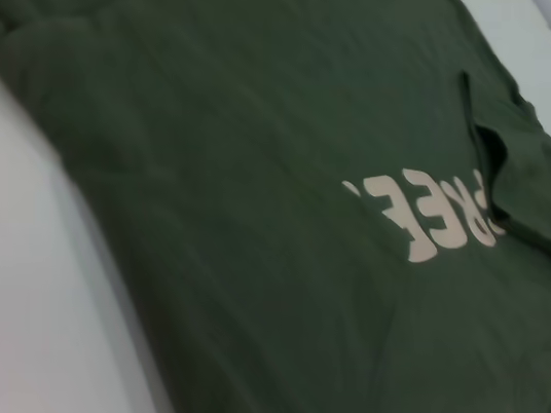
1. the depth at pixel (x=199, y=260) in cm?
21.6
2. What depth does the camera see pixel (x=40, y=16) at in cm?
23.7
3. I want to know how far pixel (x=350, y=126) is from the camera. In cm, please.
36.2
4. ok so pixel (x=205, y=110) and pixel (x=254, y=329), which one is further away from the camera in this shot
pixel (x=205, y=110)
